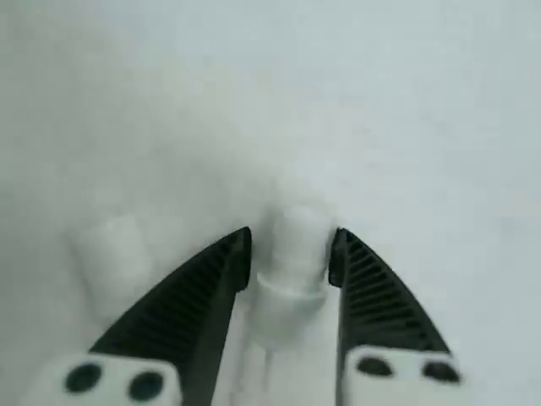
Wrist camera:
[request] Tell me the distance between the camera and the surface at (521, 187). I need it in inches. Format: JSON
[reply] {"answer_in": 6.3}
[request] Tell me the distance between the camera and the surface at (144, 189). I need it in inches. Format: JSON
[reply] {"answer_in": 5.4}
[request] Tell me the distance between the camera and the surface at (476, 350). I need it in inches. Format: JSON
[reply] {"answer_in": 6.4}
